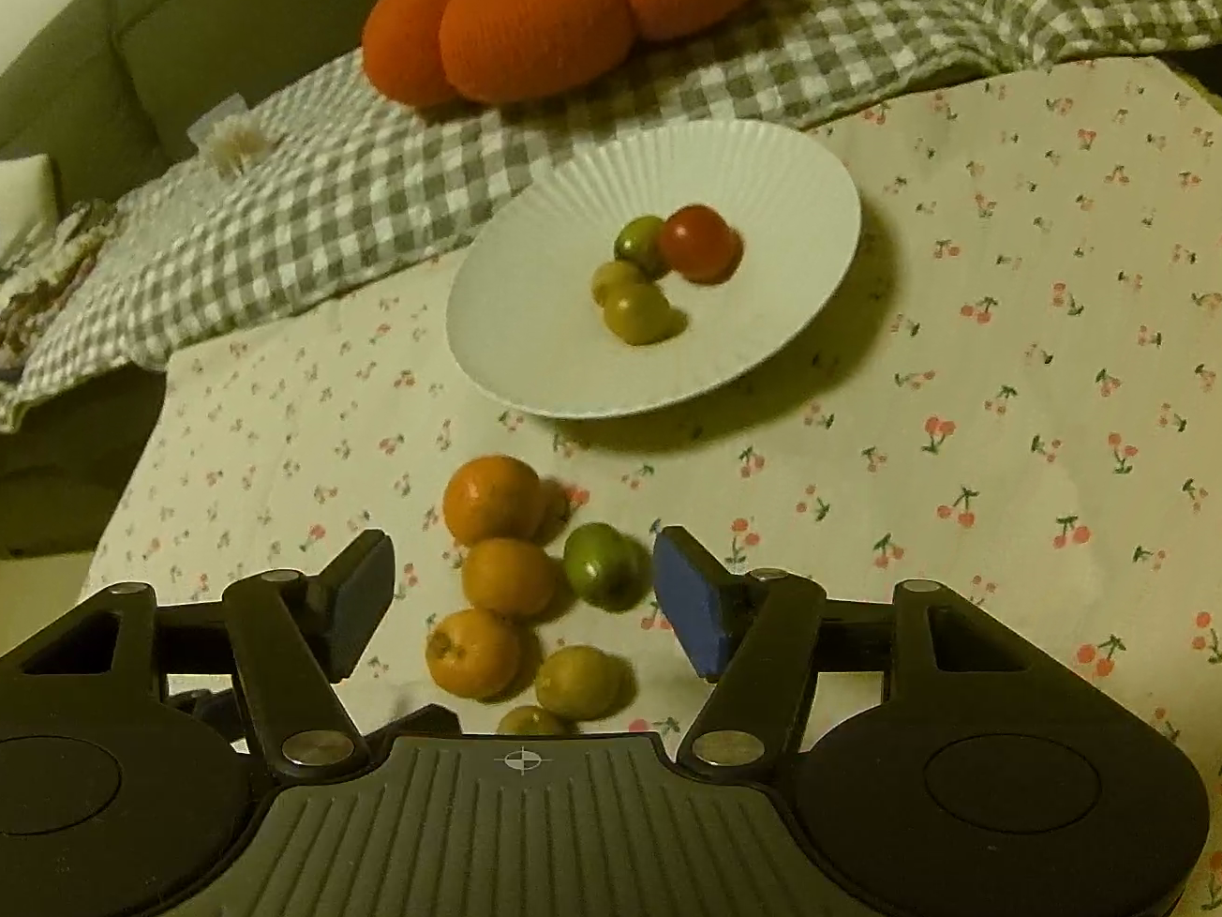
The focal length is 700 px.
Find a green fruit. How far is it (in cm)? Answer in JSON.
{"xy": [604, 563], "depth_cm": 24.1}
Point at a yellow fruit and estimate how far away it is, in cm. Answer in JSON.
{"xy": [511, 579], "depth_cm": 24.5}
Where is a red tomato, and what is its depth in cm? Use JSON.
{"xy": [698, 245], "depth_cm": 32.3}
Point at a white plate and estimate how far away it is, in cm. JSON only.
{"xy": [526, 330], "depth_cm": 34.7}
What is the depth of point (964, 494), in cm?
20.7
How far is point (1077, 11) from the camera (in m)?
0.294
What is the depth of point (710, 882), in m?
0.041
